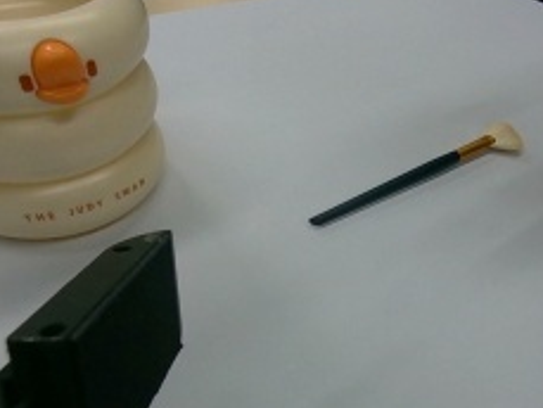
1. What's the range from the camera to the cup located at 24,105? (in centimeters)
It's roughly 19.7cm from the lens.
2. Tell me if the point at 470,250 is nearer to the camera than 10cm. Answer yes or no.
no
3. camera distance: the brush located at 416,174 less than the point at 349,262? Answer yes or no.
no
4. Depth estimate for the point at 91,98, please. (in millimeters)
212mm from the camera.
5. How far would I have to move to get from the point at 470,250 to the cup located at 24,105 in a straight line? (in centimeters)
roughly 20.5cm
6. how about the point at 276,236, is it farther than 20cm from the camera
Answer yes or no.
yes
